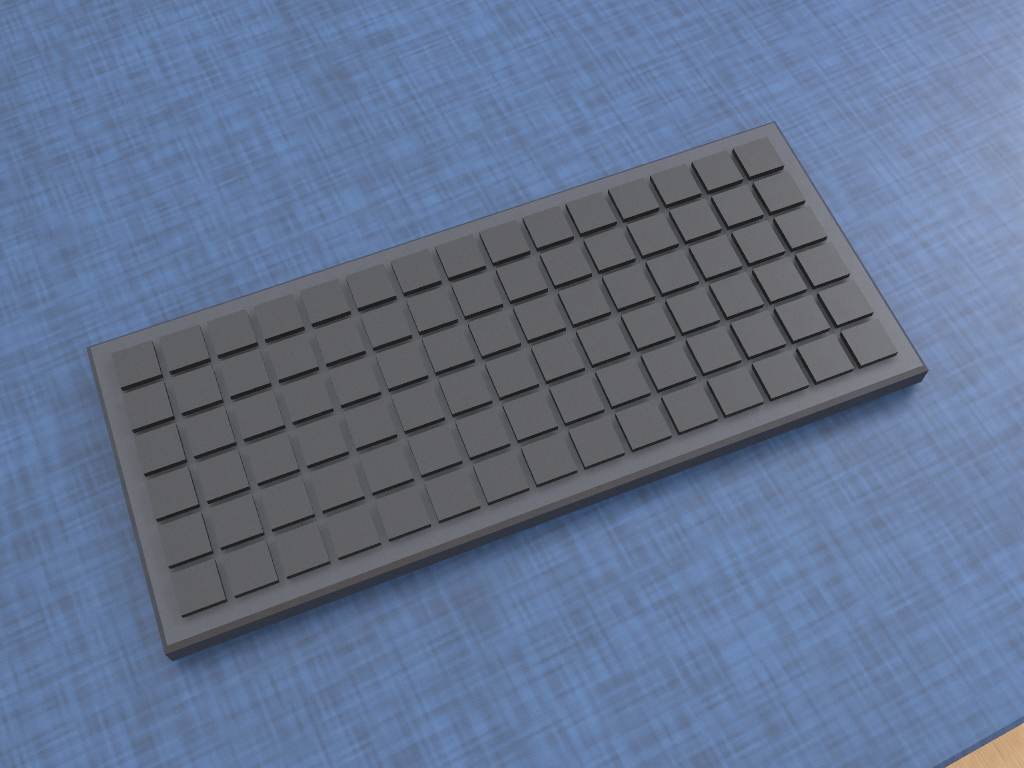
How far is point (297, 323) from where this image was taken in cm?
46.4

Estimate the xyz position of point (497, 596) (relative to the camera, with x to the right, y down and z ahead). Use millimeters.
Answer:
(-5, 77, 431)

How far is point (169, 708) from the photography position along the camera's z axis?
41.5cm

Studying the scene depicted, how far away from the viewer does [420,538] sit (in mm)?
427

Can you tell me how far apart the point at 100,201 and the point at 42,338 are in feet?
0.225

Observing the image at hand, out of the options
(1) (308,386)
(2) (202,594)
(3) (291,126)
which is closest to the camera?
(2) (202,594)

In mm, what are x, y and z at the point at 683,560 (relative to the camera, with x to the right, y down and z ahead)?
(63, 65, 436)

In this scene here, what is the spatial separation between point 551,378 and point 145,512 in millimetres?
158

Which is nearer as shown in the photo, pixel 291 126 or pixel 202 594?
pixel 202 594

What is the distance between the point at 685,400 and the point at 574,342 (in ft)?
0.161

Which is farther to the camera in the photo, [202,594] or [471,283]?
[471,283]

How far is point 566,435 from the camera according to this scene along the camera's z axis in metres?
0.444

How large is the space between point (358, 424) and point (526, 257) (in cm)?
9.8

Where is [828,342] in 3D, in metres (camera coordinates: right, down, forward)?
(0.122, -0.016, 0.457)

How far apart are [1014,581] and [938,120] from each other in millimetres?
211

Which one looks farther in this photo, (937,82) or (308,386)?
(937,82)

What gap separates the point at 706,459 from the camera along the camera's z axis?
449 millimetres

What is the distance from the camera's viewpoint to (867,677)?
1.365ft

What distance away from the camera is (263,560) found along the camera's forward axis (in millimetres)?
421

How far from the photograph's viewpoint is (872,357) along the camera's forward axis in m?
0.454

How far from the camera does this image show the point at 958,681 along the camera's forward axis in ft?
1.362

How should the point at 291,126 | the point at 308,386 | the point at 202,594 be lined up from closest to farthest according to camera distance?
the point at 202,594 → the point at 308,386 → the point at 291,126

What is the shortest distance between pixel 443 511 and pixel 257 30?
0.864 ft
